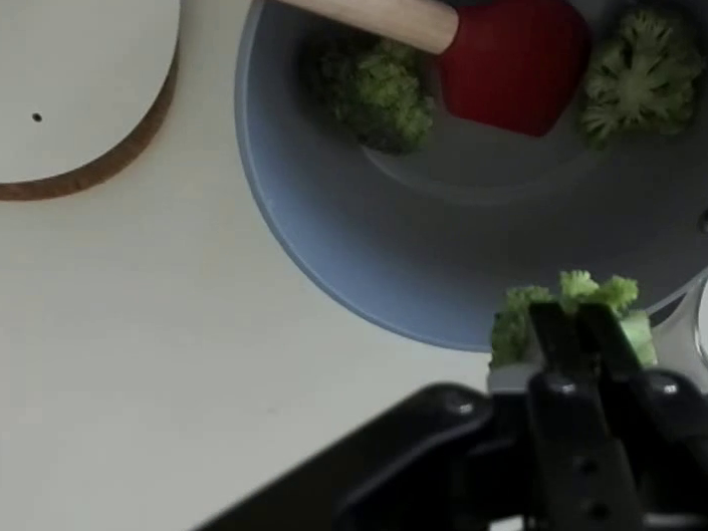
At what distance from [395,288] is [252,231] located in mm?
129

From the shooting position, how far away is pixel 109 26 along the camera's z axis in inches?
13.74

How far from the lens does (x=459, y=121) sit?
0.362 meters

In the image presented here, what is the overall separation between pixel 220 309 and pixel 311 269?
0.588ft

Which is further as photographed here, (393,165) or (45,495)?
(45,495)

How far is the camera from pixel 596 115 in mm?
342

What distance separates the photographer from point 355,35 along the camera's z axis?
32.5cm

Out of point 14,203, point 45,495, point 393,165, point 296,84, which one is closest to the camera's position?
point 296,84

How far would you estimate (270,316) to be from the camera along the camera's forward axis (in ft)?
1.494

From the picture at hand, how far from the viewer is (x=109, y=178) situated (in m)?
0.406

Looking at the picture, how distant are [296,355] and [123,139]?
16.9 cm

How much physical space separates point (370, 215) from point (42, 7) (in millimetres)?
171

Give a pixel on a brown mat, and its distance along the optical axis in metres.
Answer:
(86,179), 0.400 metres

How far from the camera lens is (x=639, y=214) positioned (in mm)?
338

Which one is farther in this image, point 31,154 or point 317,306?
point 317,306

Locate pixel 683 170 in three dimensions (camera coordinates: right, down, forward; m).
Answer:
(0.152, -0.044, 0.326)

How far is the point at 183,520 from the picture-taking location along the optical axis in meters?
0.562

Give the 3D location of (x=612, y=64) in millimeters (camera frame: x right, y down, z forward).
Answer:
(119, -93, 330)

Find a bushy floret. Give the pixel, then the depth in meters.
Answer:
[388,95], 0.315 meters
